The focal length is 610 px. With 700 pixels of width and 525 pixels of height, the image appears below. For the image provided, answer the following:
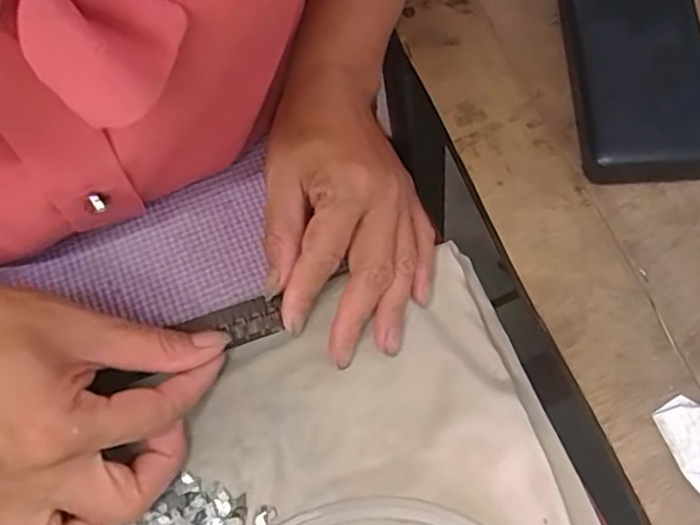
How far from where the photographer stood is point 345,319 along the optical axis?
0.307 meters

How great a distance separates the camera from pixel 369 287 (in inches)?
11.92

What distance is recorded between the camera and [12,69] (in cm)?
23.4

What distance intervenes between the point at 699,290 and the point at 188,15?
0.825 feet

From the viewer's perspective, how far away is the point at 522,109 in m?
0.326

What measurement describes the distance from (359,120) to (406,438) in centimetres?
16.1

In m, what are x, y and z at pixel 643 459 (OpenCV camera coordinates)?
(0.131, 0.089, 0.254)

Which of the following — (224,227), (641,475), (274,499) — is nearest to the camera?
(641,475)

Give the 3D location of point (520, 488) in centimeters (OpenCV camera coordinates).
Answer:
(7.9, 10.5, 27.5)

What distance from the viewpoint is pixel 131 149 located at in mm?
282

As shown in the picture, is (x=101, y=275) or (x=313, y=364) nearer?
(x=313, y=364)

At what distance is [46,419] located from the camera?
10.12 inches

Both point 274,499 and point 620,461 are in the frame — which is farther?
point 274,499

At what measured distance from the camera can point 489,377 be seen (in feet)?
0.994

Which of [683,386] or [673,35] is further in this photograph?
[673,35]

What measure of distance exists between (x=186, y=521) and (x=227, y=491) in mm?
20

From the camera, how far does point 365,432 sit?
301 mm

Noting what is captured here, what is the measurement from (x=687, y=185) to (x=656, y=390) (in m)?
0.112

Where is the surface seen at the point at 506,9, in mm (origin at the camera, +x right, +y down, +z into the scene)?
(94, -153, 353)

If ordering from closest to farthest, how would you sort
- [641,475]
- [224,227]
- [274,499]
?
[641,475], [274,499], [224,227]

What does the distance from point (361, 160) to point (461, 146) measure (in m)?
0.061

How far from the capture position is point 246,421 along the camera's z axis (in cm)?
31.4

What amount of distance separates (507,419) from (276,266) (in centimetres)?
13.6
